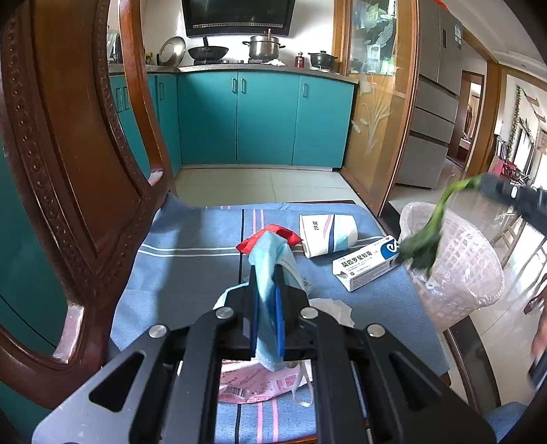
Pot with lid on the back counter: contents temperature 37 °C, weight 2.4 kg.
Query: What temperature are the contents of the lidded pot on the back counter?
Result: The contents of the pot are at 37 °C.
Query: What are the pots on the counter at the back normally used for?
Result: Cooking food.
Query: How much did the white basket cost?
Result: Can't tell from the photo.
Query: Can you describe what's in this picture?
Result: A black gripper hangs over a blue striped cloth with crumpled items and small boxes on it, next to a white basket, with teal kitchen cabinets and cookware behind.
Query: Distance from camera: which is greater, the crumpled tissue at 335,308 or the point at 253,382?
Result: the crumpled tissue
